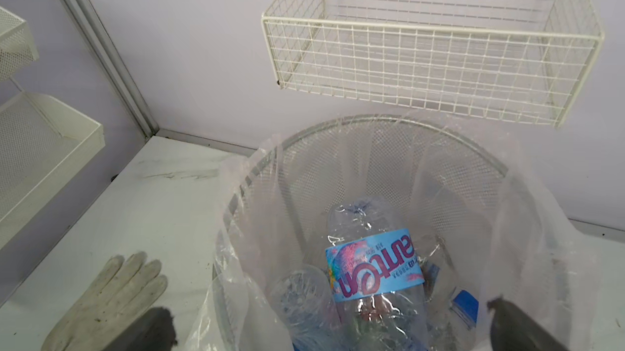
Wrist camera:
Question: After a vertical cut through the gripper's center, which piece, right or left, should I keep to get rid of the blue-labelled bottle located at (375,264)?
Answer: Left.

Question: Sweeping left in the camera image, does the gripper travel away from or toward the blue-labelled bottle located at (375,264)?
Answer: Away from.

